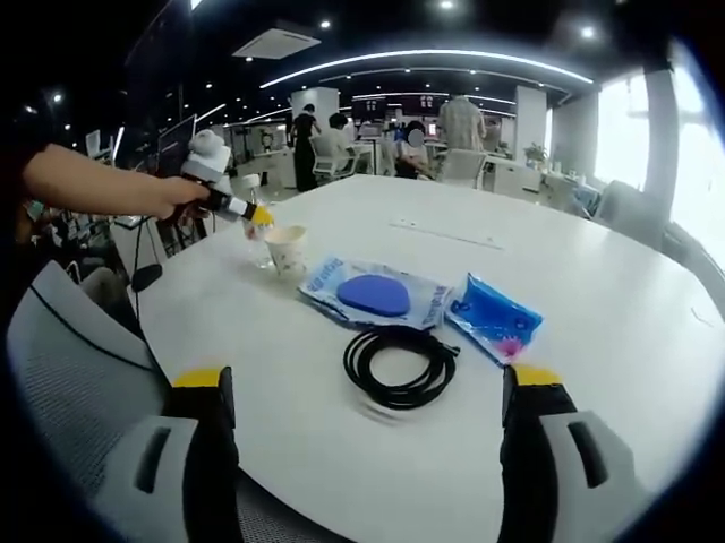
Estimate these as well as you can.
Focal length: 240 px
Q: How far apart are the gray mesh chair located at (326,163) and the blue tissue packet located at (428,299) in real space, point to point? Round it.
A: 297cm.
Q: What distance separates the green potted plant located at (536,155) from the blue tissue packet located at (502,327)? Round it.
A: 354cm.
